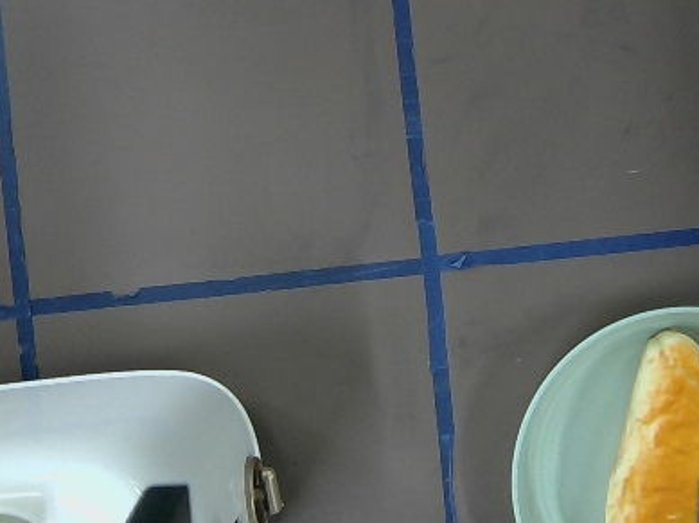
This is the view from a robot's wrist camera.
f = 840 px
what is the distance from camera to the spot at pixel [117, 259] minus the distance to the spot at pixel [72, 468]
Looks like 15.1 centimeters.
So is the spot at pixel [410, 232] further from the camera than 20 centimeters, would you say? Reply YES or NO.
YES.
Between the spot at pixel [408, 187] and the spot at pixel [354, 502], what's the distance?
Just about 19.0 centimeters.
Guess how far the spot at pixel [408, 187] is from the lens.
Its depth is about 49.1 centimeters.
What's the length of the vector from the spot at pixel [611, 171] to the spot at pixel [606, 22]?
My estimate is 8.7 centimeters.
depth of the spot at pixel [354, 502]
About 51.1 centimeters from the camera.
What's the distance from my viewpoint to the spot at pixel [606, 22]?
It's about 47.5 centimeters away.
